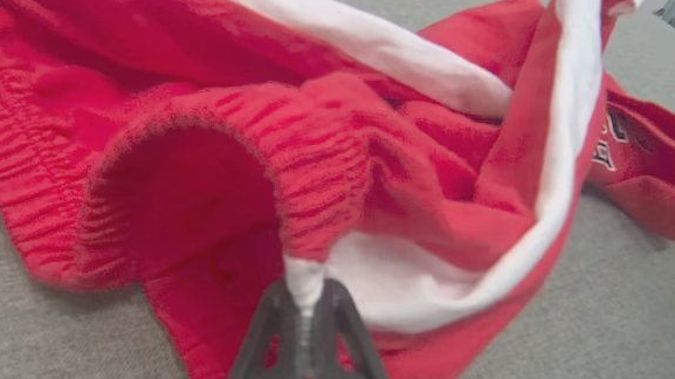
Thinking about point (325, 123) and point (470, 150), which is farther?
point (470, 150)

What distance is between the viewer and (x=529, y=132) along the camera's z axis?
166mm

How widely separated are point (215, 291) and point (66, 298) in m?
0.037

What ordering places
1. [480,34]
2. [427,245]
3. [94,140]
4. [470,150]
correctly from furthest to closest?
[480,34] > [470,150] > [94,140] > [427,245]

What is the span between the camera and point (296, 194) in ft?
0.315

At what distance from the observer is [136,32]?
0.165m

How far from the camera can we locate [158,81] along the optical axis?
0.178m

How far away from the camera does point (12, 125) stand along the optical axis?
14.3 centimetres

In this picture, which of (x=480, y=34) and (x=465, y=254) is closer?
(x=465, y=254)

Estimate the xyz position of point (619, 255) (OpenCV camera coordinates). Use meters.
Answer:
(0.125, 0.029, 0.254)

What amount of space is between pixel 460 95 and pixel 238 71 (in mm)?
74

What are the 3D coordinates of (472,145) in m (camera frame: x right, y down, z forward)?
(0.043, -0.014, 0.188)

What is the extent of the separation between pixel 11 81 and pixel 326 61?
89mm

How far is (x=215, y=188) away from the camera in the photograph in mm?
128

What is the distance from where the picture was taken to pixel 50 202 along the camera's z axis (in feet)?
0.450

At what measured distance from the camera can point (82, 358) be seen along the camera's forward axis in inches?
5.09

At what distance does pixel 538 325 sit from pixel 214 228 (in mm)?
126

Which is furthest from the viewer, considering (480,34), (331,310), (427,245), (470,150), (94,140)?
(480,34)

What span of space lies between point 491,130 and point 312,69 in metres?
0.062

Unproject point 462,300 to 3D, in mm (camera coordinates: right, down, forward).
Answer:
(27, 24, 121)

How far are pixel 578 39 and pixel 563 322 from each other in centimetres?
9.8

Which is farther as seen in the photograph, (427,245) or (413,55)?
(413,55)

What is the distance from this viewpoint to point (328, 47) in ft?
0.595
